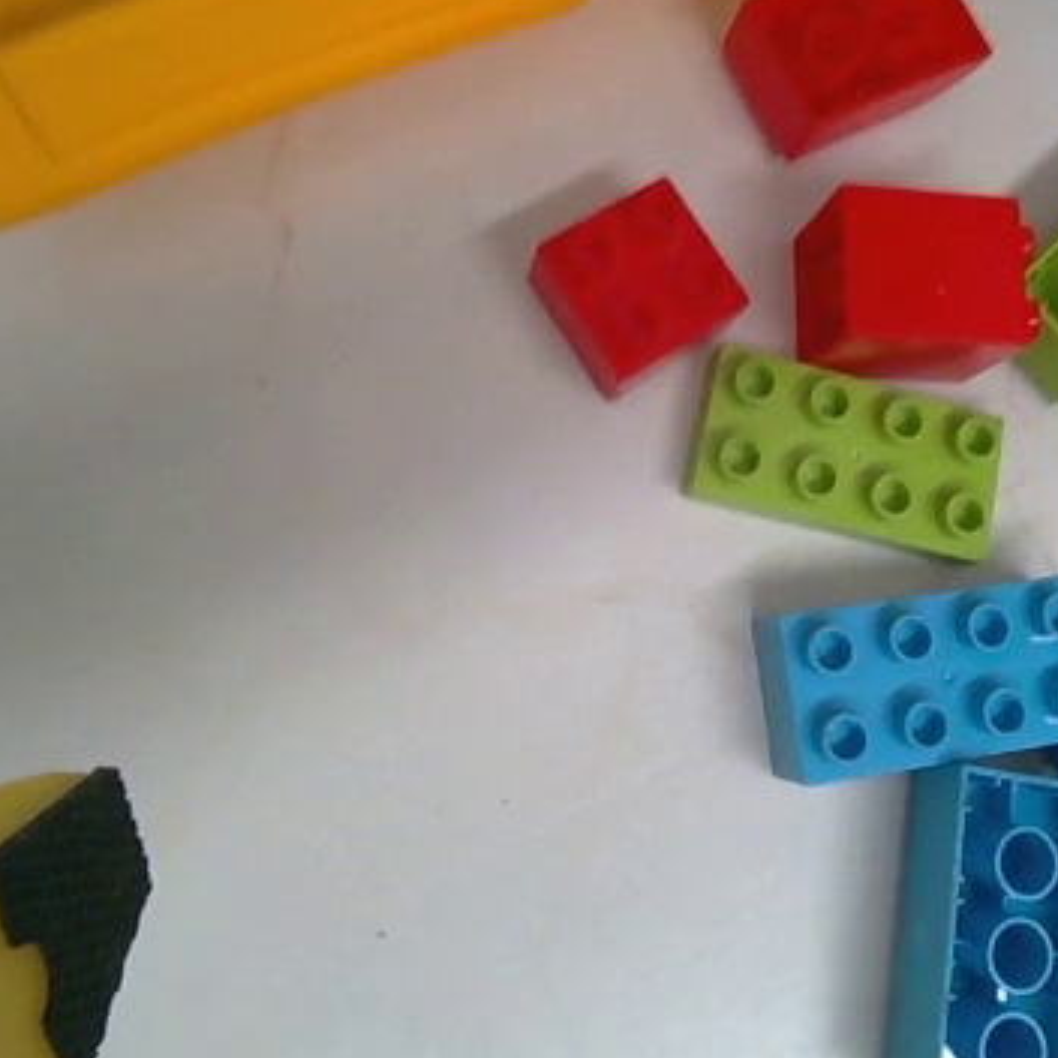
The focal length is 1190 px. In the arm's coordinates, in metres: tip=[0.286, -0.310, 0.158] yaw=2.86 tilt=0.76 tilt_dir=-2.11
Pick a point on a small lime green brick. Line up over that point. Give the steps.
Small lime green brick: at (801, 443)
Where the gripper would land: (517, 773)
Error right in the image ≈ 0.054 m
Error up in the image ≈ 0.064 m
Image right, in the arm's axes = (cos(yaw), sin(yaw)) = (cos(2.86), sin(2.86)) = (-0.961, 0.278)
Image up, in the arm's axes = (-sin(yaw), cos(yaw)) = (-0.278, -0.961)
Move = error right × image right + error up × image up = 0.054 × (-0.961, 0.278) + 0.064 × (-0.278, -0.961) = (-0.070, -0.046) m
Goal = tip + move = (0.286, -0.310) + (-0.070, -0.046) = (0.216, -0.356) m
Length of the move = √((-0.070)² + (-0.046)²) = 0.084 m
Lined up already (within 0.02 m)? 0.084 ≥ 0.02, so no
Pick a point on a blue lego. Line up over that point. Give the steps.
Blue lego: at (915, 683)
Where the gripper would land: (517, 773)
Error right in the image ≈ 0.072 m
Error up in the image ≈ 0.016 m
Image right, in the arm's axes = (cos(yaw), sin(yaw)) = (cos(2.86), sin(2.86)) = (-0.961, 0.278)
Image up, in the arm's axes = (-sin(yaw), cos(yaw)) = (-0.278, -0.961)
Move = error right × image right + error up × image up = 0.072 × (-0.961, 0.278) + 0.016 × (-0.278, -0.961) = (-0.074, 0.005) m
Goal = tip + move = (0.286, -0.310) + (-0.074, 0.005) = (0.212, -0.305) m
Length of the move = √((-0.074)² + 0.005²) = 0.074 m
Lined up already (within 0.02 m)? 0.074 ≥ 0.02, so no
